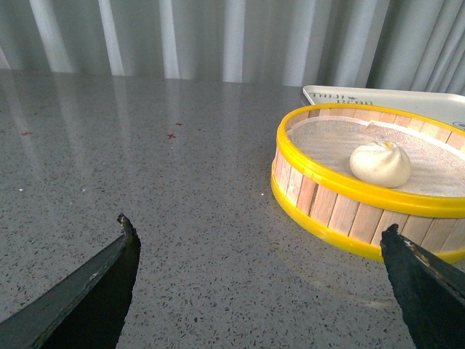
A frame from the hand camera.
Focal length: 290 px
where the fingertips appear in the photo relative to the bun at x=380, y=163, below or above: below
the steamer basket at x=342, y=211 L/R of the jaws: right
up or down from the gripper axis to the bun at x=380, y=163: down
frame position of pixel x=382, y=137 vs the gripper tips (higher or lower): higher
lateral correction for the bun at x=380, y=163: right
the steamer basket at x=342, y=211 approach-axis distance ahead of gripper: 11.5 centimeters
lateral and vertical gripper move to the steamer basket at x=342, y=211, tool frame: right 8.2 centimeters, down 7.3 centimeters
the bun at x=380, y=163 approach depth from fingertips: 17.1 centimeters
